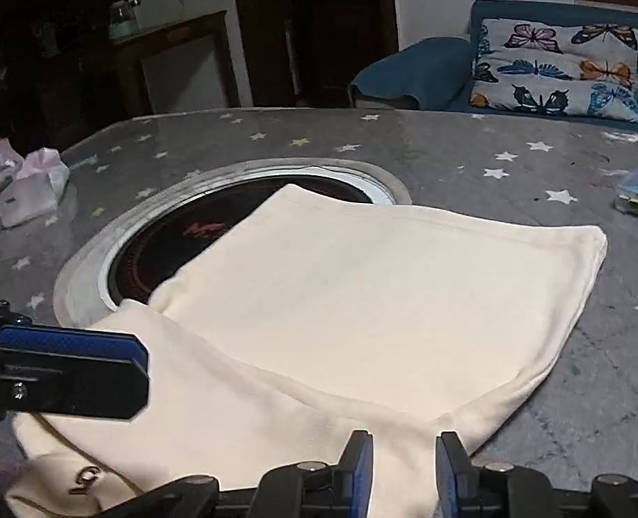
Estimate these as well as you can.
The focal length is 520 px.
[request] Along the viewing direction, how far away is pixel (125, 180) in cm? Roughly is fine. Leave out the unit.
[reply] 63
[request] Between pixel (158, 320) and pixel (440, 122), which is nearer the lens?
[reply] pixel (158, 320)
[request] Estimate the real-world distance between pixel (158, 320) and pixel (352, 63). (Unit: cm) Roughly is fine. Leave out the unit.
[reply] 251
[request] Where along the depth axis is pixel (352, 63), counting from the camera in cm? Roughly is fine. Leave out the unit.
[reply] 259
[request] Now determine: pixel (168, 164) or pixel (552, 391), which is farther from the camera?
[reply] pixel (168, 164)
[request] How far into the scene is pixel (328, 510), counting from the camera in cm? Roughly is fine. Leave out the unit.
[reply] 9
